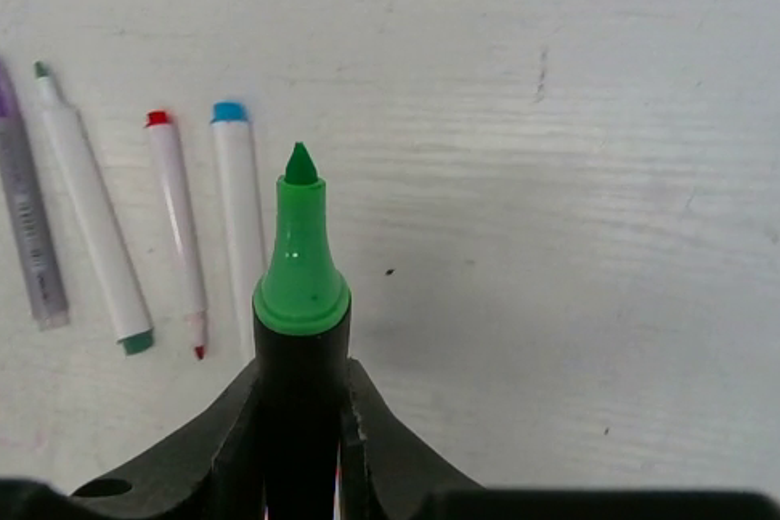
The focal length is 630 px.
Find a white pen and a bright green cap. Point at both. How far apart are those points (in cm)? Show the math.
White pen: at (162, 135), depth ≈ 21.7 cm
Bright green cap: at (302, 299), depth ≈ 10.1 cm
Offset across the image ≈ 7.9 cm
Depth offset = 21.7 - 10.1 = 11.6 cm
Total distance = √(offset across the image² + depth offset²) = √(7.9² + 11.6²) = 14.0 cm
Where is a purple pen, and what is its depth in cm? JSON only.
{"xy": [37, 259], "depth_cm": 23.7}
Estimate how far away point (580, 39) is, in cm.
18.6
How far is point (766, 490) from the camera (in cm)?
19.1
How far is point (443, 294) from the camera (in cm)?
20.8
